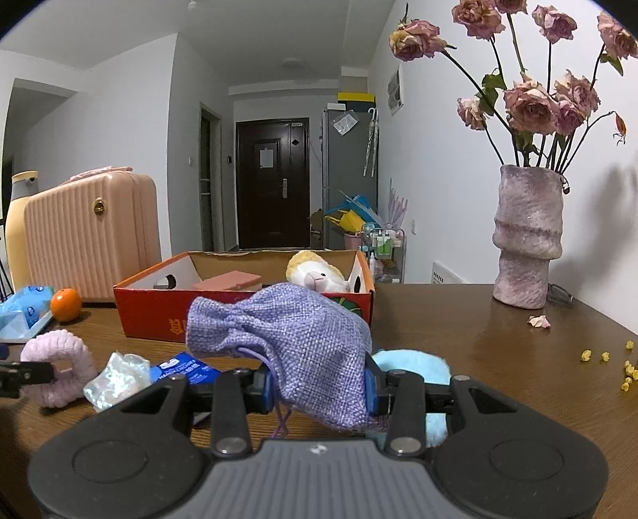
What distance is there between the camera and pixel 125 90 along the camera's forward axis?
1981 millimetres

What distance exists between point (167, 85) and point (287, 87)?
2.228m

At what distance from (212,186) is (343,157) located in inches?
76.40

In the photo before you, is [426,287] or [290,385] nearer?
[290,385]

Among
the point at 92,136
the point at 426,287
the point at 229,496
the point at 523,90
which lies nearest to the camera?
the point at 229,496

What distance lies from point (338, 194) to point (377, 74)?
4.490 ft

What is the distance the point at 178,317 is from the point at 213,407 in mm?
283

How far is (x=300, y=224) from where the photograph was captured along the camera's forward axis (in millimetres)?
4660

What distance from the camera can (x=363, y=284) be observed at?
0.363 metres

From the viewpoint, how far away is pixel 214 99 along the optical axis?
3.179m

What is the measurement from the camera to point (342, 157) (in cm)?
272.2

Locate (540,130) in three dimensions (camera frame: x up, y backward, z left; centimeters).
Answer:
(19.0, -24.6, -26.7)

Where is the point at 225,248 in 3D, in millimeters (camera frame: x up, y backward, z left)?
(582, -4137, 1368)

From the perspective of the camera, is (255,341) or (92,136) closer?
(255,341)

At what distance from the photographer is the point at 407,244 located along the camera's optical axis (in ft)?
6.255

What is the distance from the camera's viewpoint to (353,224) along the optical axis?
2.482 m

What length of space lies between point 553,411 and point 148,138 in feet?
10.112

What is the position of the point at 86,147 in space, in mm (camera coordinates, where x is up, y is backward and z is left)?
(1478, -2127, 2451)

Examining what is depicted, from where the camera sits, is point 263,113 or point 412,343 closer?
point 412,343

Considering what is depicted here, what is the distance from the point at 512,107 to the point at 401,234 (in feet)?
5.557

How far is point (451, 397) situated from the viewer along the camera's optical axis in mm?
83

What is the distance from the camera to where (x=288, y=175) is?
440.1 cm

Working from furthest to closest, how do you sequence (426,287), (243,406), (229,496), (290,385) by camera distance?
(426,287) > (290,385) > (243,406) > (229,496)
